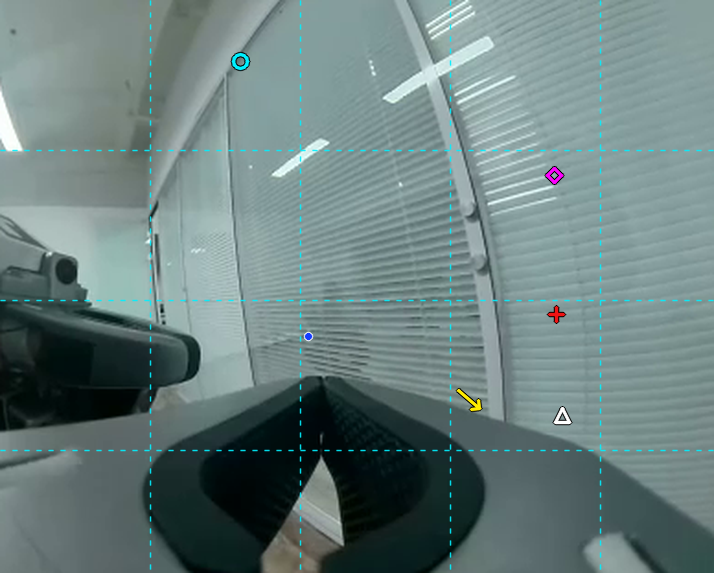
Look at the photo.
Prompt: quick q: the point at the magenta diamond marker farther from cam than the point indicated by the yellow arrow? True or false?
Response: false

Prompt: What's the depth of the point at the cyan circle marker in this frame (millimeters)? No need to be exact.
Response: The z-distance from the camera to the point at the cyan circle marker is 975 mm.

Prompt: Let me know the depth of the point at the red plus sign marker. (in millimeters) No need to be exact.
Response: The depth of the point at the red plus sign marker is 397 mm.

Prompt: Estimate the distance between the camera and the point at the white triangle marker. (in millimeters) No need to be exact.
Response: The point at the white triangle marker sits 400 mm from the camera.

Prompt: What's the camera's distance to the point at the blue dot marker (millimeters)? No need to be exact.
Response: From the viewpoint of this photo, the point at the blue dot marker is 855 mm away.

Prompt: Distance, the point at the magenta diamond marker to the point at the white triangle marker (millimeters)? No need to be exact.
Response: A string stretched from the point at the magenta diamond marker to the point at the white triangle marker would measure 387 mm.

